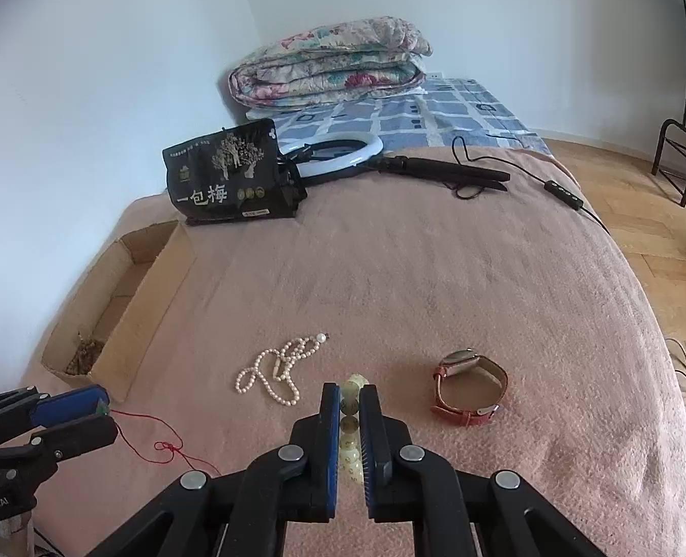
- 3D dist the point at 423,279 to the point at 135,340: 33 cm
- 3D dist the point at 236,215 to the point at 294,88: 81 cm
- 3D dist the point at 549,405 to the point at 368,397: 19 cm
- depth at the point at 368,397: 11 cm
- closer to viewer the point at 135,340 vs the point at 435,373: the point at 435,373
